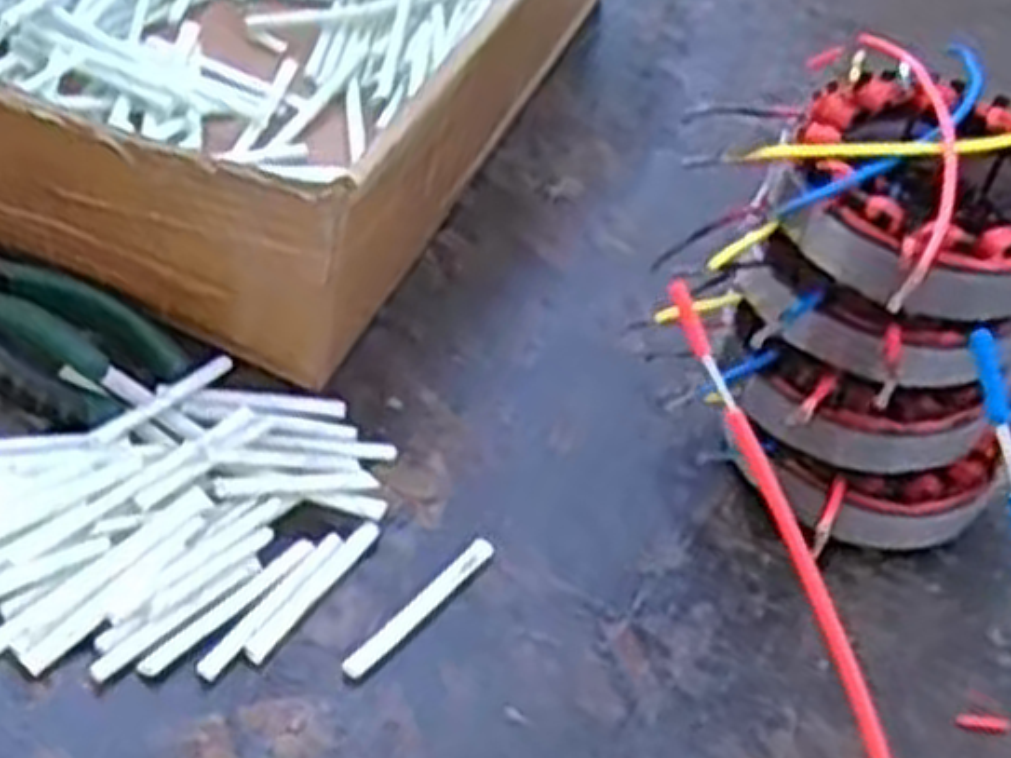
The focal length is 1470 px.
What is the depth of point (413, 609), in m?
0.449
